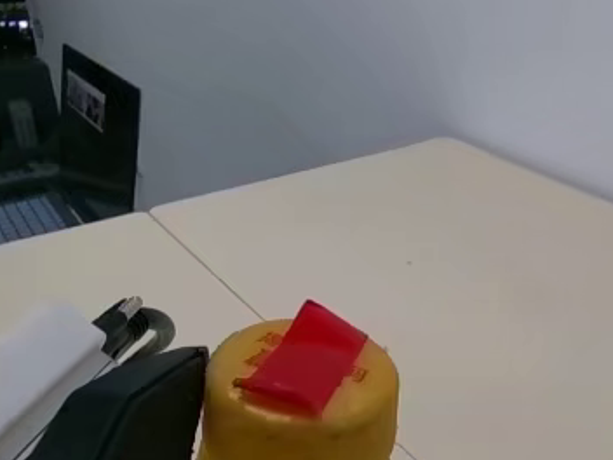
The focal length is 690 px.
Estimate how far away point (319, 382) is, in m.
0.091
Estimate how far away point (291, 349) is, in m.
0.097
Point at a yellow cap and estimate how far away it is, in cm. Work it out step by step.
Pixel: (263, 450)
Endpoints: (205, 419), (392, 442)
Span in the image = sqrt((392 - 205)**2 + (442 - 419)**2) = 188 px
Actual span ~ 2.6 cm
Depth = focal length * actual span / span in the image = 690 * 2.6 / 188 = 9.5 cm
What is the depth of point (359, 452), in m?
0.090
